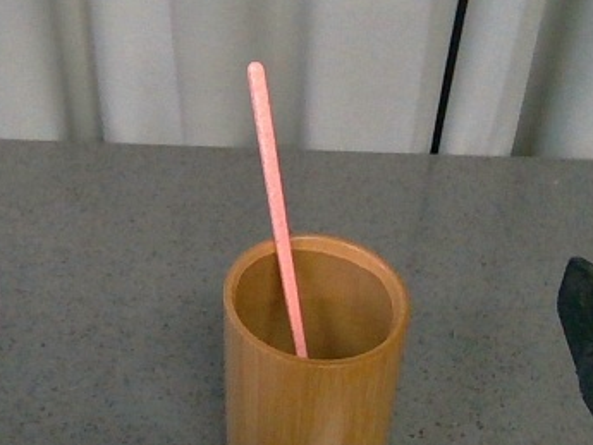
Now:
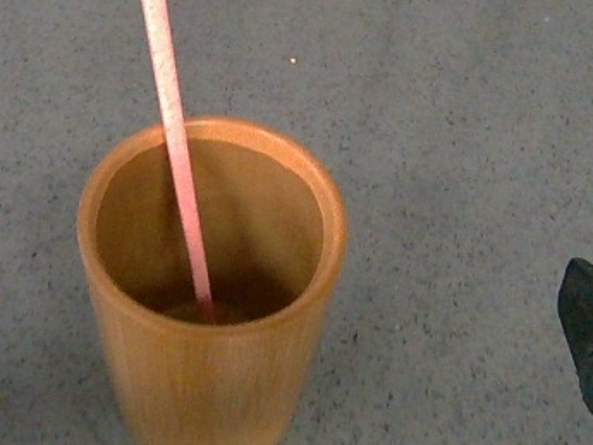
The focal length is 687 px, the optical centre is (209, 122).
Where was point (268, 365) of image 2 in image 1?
[361, 400]
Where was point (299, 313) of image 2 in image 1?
[381, 354]
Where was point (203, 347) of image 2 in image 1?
[317, 378]
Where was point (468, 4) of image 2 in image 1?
[488, 172]
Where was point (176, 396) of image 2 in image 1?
[293, 432]
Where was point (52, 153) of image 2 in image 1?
[160, 292]
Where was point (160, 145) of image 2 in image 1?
[272, 253]
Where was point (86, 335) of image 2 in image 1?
[201, 430]
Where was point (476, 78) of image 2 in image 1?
[501, 229]
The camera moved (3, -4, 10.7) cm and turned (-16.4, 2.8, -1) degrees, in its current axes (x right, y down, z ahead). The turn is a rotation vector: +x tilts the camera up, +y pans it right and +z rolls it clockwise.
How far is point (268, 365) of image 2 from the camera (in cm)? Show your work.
Same point in image 1: (361, 400)
Lens distortion: small
With the camera's turn undone = (361, 400) rotated by (16.4, -2.8, 1) degrees = (314, 190)
Shift in y = 190 - 365 = -175 px
Pixels from centre = 190 - 122 = 68 px
Depth = (focal length * move down - pixels from centre * move ahead) / shift = (687 * (-4) - 68 * 10.7) / (-175) = (-2748 - 727.6) / (-175) = -3475.6 / (-175) = 19.9 cm
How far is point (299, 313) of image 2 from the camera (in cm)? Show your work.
Same point in image 1: (381, 354)
Lens distortion: small
With the camera's turn undone = (381, 354) rotated by (16.4, -2.8, 1) degrees = (335, 150)
Shift in y = 150 - 313 = -163 px
Pixels from centre = 150 - 122 = 28 px
Depth = (focal length * move down - pixels from centre * move ahead) / shift = (687 * (-4) - 28 * 10.7) / (-163) = (-2748 - 299.6) / (-163) = -3047.6 / (-163) = 18.7 cm
